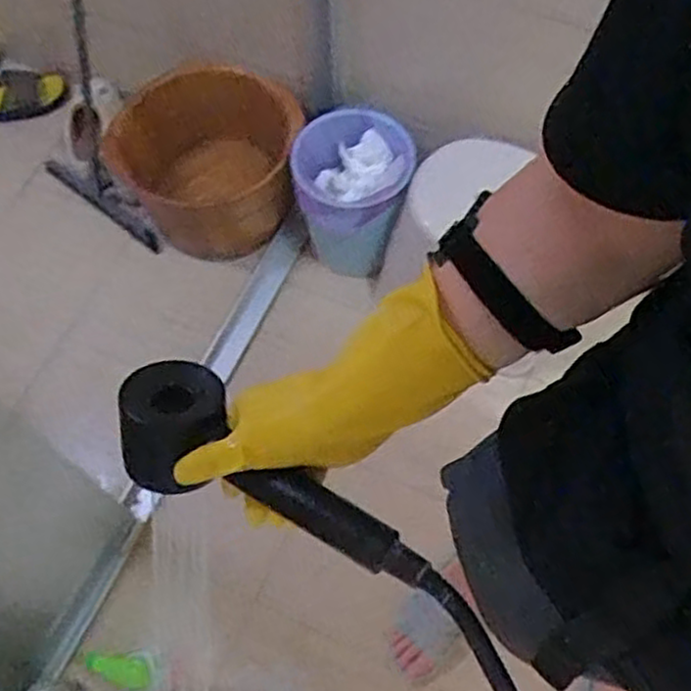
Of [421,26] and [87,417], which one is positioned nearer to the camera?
[421,26]

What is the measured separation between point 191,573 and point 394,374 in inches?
39.29

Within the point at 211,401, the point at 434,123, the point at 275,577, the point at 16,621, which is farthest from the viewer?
the point at 434,123

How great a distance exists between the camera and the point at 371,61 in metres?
1.356

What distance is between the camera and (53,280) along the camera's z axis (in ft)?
5.274

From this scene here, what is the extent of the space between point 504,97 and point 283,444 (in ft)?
4.008

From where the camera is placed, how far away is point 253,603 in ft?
4.322

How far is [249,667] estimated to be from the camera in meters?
1.259

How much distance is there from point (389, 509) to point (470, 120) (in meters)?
0.800

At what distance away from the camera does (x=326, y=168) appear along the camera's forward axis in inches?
55.39

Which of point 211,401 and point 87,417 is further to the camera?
point 87,417

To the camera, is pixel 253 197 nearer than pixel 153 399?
No

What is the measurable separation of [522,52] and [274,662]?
122.4 cm

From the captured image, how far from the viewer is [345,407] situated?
1.555 feet

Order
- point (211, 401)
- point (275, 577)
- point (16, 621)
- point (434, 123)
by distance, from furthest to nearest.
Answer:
point (434, 123) > point (275, 577) > point (16, 621) > point (211, 401)

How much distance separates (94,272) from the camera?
162.1cm

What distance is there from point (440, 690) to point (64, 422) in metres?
0.869

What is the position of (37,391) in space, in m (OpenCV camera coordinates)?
(-0.622, 0.094, 1.494)

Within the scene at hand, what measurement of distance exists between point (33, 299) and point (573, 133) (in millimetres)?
1448

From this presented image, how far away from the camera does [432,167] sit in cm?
128.6

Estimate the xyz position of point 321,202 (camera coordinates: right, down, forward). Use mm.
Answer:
(-46, -273, 1405)

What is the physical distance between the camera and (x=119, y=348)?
64.18 inches

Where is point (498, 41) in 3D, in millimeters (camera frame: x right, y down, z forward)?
(291, -578, 1405)
